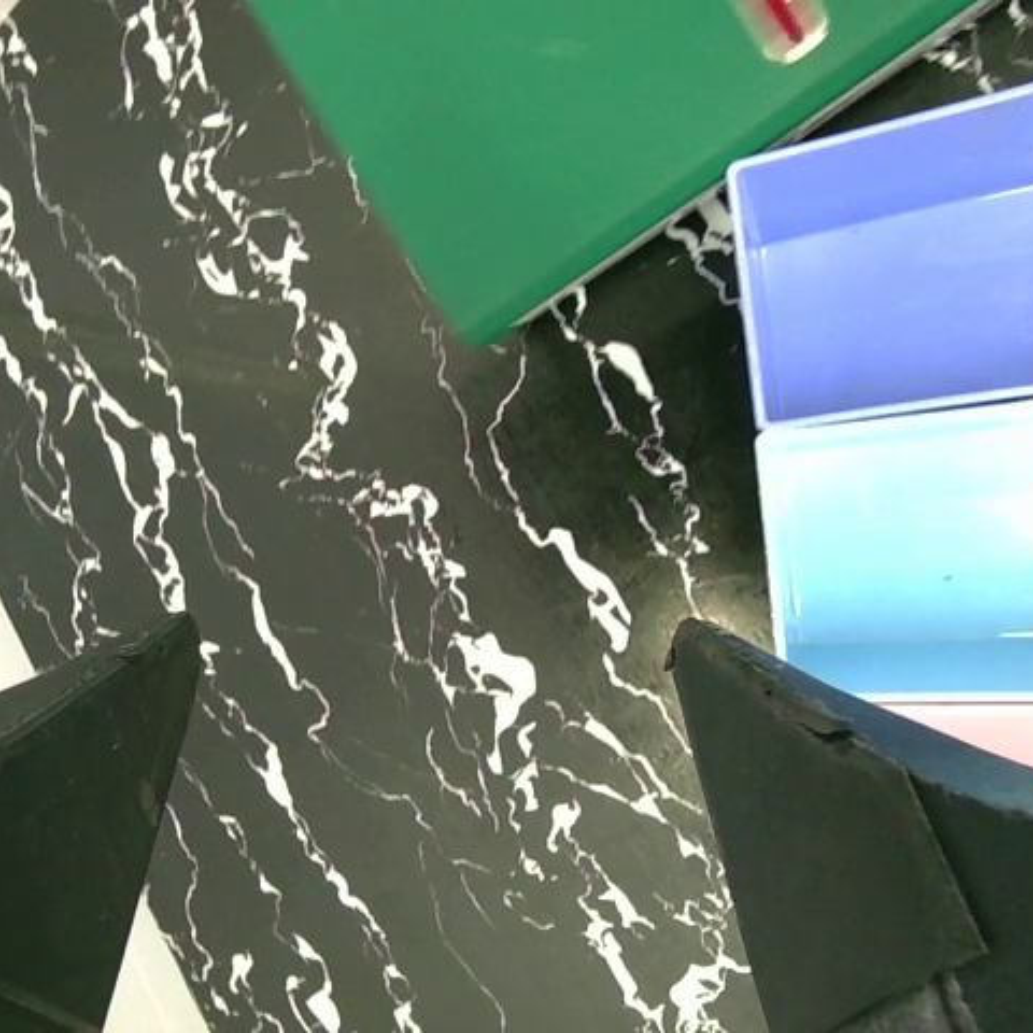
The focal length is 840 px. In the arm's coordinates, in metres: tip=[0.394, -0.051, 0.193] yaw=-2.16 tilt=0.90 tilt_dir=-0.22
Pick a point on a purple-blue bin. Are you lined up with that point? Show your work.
Purple-blue bin: at (932, 259)
Spot straight below the gripper: (638, 558)
Gap right in the image ≈ 0.093 m
Gap up in the image ≈ 0.101 m
Image right, in the arm's axes = (cos(yaw), sin(yaw)) = (cos(-2.16), sin(-2.16)) = (-0.556, -0.831)
Image up, in the arm's axes = (-sin(yaw), cos(yaw)) = (0.831, -0.556)
Move = gap right × image right + gap up × image up = 0.093 × (-0.556, -0.831) + 0.101 × (0.831, -0.556) = (0.032, -0.133) m
New position = tip + move = (0.394, -0.051) + (0.032, -0.133) = (0.426, -0.184) m
Distance to move = √(0.032² + (-0.133)²) = 0.137 m
Lined up (within 0.02 m)? 0.137 ≥ 0.02, so no
